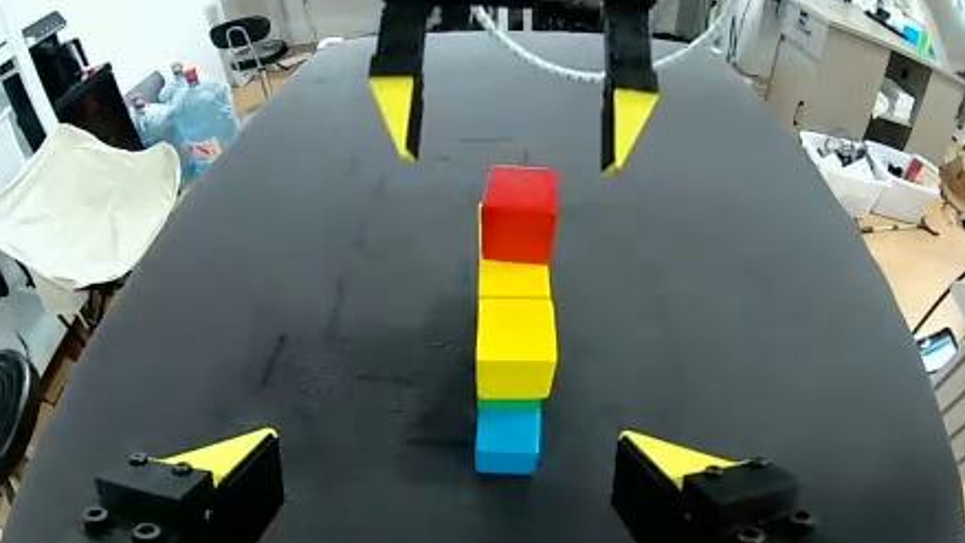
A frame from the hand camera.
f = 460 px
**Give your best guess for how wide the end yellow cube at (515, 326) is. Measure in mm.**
30mm

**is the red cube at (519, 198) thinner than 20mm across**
No

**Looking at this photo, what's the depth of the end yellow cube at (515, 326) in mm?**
180mm

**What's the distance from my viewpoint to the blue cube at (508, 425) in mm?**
210mm

